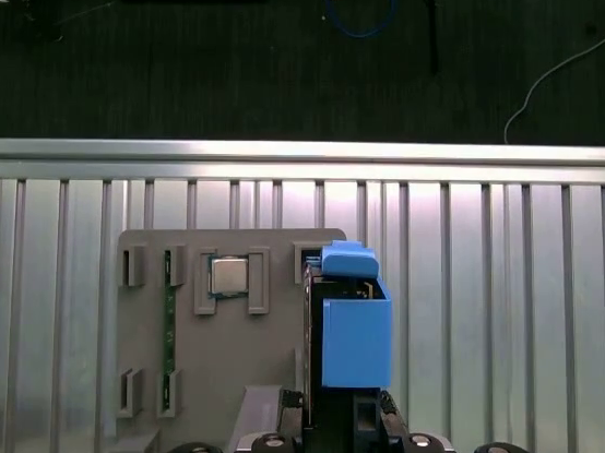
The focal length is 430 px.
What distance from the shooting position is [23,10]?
1116 mm

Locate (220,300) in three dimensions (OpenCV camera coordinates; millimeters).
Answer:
(-73, 66, 388)

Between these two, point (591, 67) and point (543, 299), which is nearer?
point (543, 299)

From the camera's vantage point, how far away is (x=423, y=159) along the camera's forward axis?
410mm

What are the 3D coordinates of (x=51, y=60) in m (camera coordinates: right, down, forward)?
(-0.714, -0.473, 1.233)

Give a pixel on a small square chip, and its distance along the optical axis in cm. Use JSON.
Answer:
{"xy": [229, 278], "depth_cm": 38.1}

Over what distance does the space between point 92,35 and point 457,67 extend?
106.0 centimetres

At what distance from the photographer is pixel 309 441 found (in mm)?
128

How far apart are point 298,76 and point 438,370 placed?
3.347ft

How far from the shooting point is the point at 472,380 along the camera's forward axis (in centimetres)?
39.7

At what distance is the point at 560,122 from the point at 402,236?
3.674ft

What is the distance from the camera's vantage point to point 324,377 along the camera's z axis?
123 mm

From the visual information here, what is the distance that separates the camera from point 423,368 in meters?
0.40

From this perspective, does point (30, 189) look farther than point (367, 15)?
No

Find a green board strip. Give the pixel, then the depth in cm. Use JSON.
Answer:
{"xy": [168, 323], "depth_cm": 37.6}

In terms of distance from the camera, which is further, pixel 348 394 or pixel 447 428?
pixel 447 428

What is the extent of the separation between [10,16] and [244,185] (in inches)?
50.06

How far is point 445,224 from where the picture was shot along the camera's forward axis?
40.9 cm

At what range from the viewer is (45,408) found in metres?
0.39
